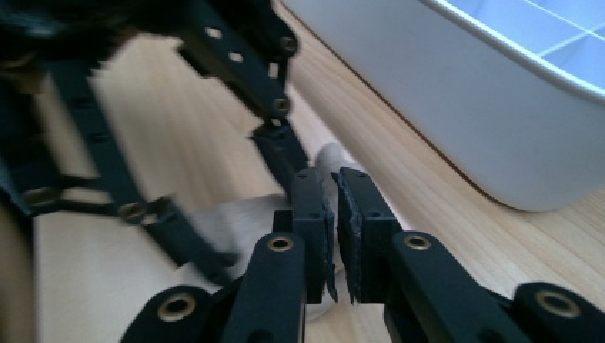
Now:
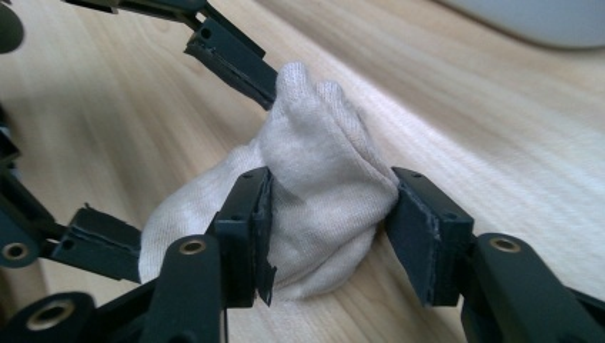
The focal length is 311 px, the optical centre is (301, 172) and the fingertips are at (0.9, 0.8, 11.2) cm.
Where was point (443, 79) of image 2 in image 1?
[425, 198]
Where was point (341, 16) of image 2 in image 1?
[361, 128]
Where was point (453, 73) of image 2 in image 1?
[432, 196]
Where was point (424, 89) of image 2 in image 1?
[411, 201]
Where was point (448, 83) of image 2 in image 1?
[428, 202]
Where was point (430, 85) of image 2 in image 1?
[415, 199]
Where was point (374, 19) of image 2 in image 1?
[384, 139]
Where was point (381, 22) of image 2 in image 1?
[389, 143]
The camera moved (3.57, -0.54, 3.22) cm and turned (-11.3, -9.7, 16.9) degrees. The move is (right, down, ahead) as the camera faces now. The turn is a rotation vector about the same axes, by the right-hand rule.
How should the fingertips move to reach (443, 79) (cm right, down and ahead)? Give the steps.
Same point in image 1: (425, 198)
Lens distortion: small
Corrected for the turn = (425, 198) rotated by (11.3, 9.7, -16.9) degrees = (486, 87)
Disparity in x = 486 - 443 = 43 px
Pixels from centre = 486 - 301 = 185 px
Depth = (focal length * move right - pixels from centre * move ahead) / disparity = (311 * 3.57 - 185 * 3.22) / 43 = (1110.27 - 595.7) / 43 = 514.57 / 43 = 12.0 cm
Right of the camera = (x - centre x) * depth / focal length = (443 - 301) * 12.0 / 311 = 5.5 cm
Down from the camera = (y - centre y) * depth / focal length = (79 - 172) * 12.0 / 311 = -3.6 cm
Offset = (right, down, depth) - fingertips = (5.5, -3.6, 12.0) - (0.9, 0.8, 11.2) = (4.6, -4.4, 0.8) cm
Is that point where the fingertips would close? no
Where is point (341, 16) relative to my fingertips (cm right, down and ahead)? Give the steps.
Same point in image 1: (361, 128)
Lens distortion: small
Corrected for the turn = (361, 128) rotated by (11.3, 9.7, -16.9) degrees = (396, 34)
Disparity in x = 396 - 341 = 55 px
Pixels from centre = 396 - 301 = 95 px
Depth = (focal length * move right - pixels from centre * move ahead) / disparity = (311 * 3.57 - 95 * 3.22) / 55 = (1110.27 - 305.9) / 55 = 804.37 / 55 = 14.6 cm
Right of the camera = (x - centre x) * depth / focal length = (341 - 301) * 14.6 / 311 = 1.9 cm
Down from the camera = (y - centre y) * depth / focal length = (16 - 172) * 14.6 / 311 = -7.3 cm
Offset = (right, down, depth) - fingertips = (1.9, -7.3, 14.6) - (0.9, 0.8, 11.2) = (1.0, -8.1, 3.4) cm
Is that point where the fingertips would close? no
